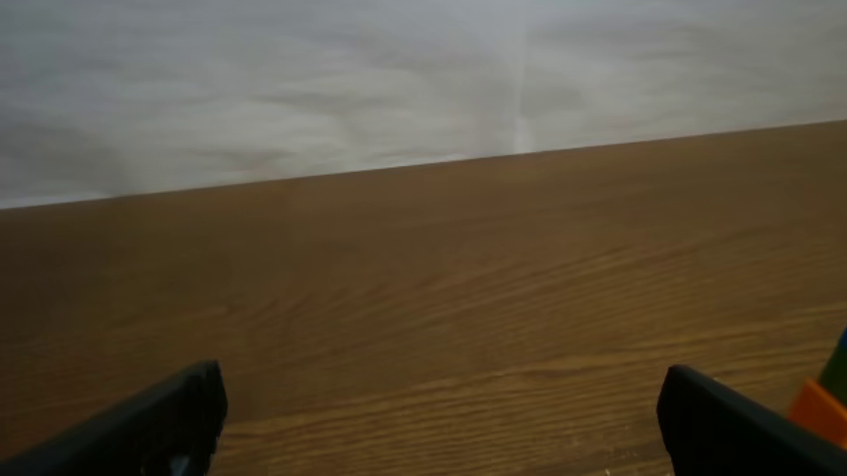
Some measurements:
Question: The orange cube at (819,413) — how much sideways and how much up or down to line up? Use centimetres.
Answer: 18.8 to the right, then 11.3 down

Question: For this image, determine the depth of the orange cube at (819,413). Use centimetres. Leave out the unit.
Answer: 22.8

